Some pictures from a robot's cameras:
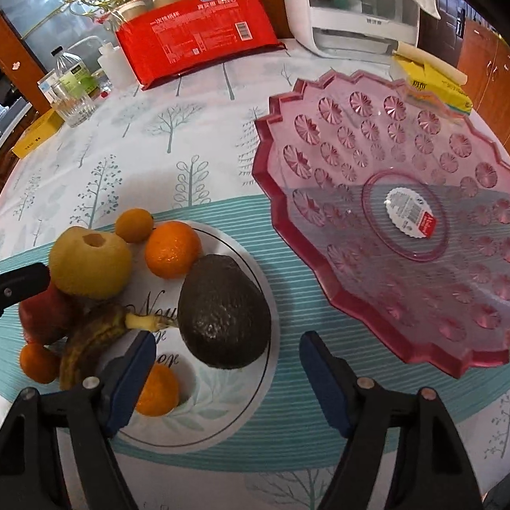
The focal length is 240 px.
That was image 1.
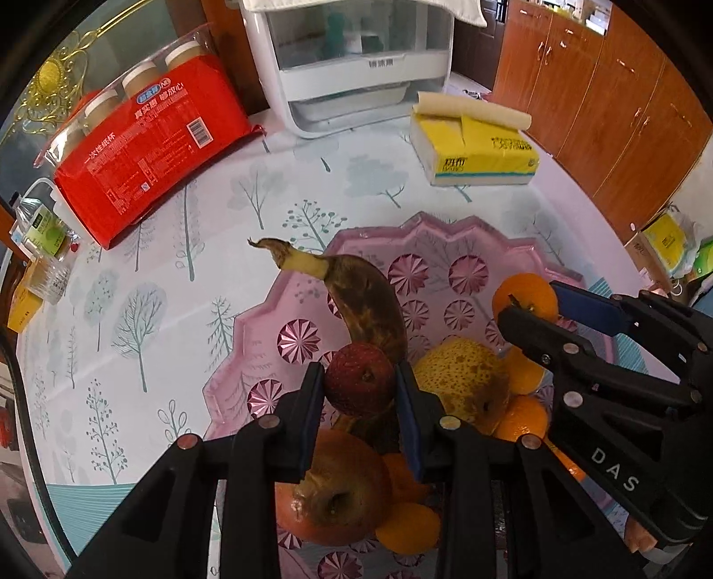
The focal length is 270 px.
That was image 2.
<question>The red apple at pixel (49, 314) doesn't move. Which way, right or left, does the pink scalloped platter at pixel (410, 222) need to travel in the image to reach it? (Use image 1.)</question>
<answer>left</answer>
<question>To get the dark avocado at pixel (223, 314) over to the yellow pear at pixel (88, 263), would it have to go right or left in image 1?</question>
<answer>left</answer>
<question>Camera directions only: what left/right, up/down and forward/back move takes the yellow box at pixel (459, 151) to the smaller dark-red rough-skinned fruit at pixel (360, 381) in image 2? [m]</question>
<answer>left 0.101 / down 0.179 / back 0.122</answer>
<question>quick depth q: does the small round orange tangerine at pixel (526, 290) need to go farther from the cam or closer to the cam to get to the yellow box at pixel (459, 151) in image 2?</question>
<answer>farther</answer>
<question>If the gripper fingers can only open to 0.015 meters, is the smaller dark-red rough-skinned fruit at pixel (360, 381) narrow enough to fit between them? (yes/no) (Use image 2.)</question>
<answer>no</answer>
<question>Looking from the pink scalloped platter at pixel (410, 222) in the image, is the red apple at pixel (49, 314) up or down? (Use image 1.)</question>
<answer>down</answer>
